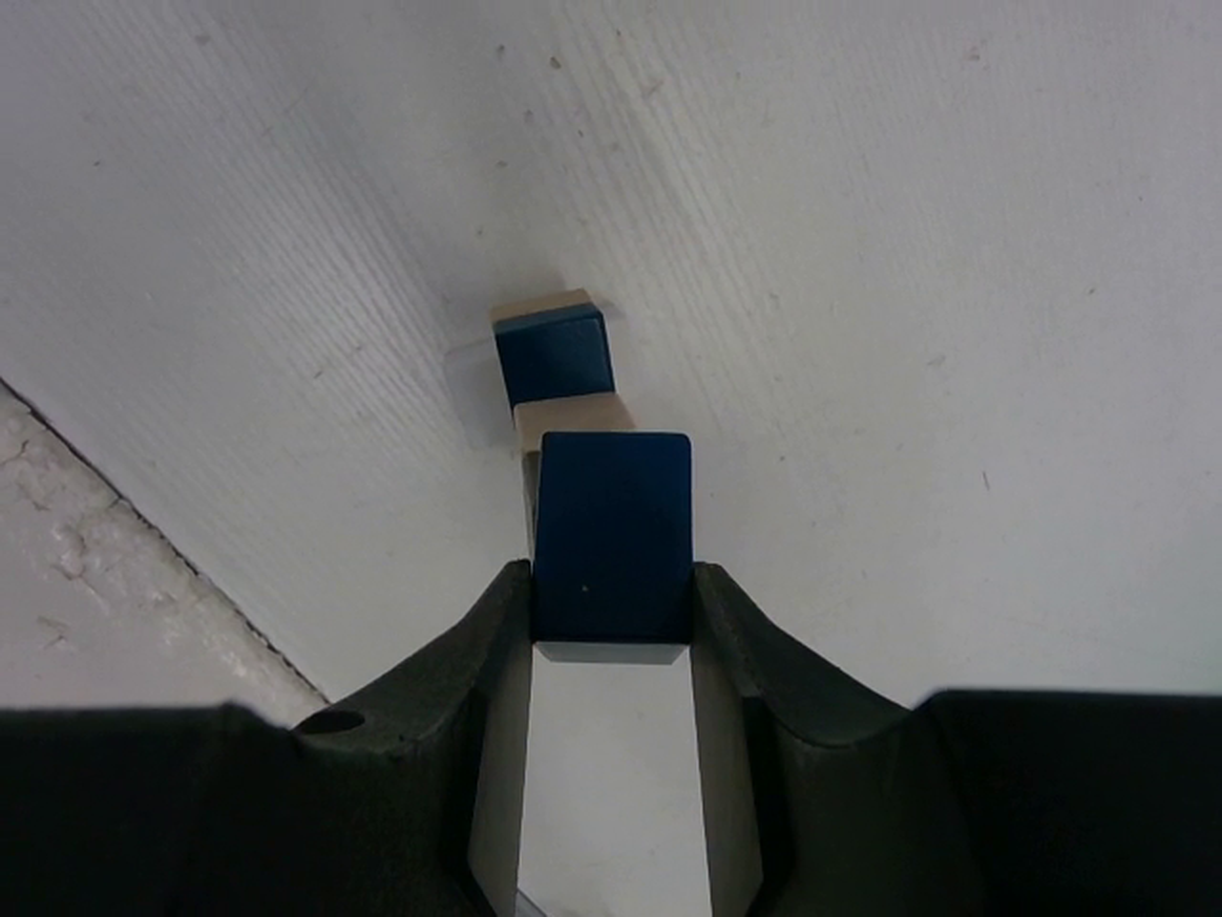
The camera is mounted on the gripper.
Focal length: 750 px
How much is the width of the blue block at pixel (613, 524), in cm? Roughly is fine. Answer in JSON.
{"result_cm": 3}
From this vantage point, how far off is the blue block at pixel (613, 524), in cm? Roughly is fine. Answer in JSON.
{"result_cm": 14}
